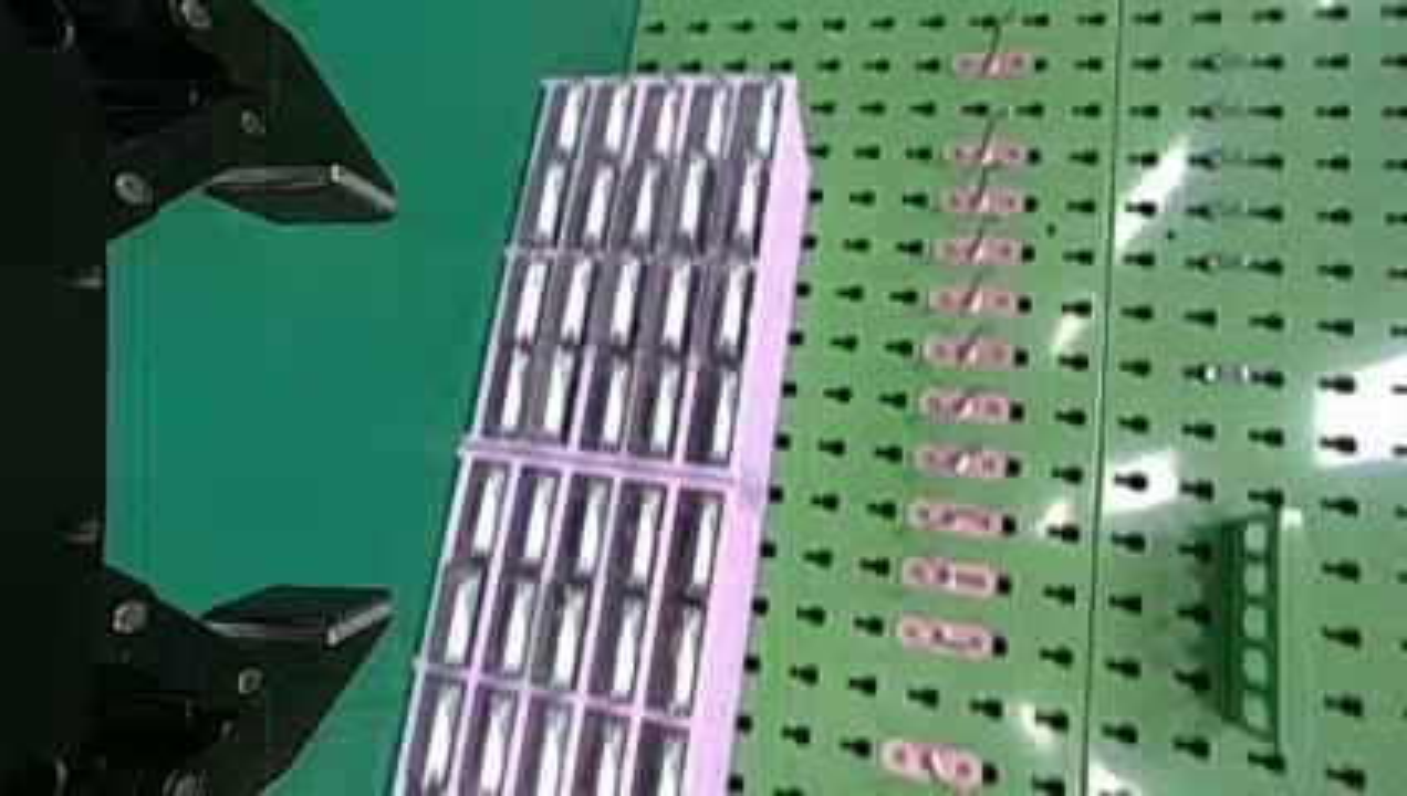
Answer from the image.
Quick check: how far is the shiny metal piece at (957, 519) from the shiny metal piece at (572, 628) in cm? around 33.4 centimeters
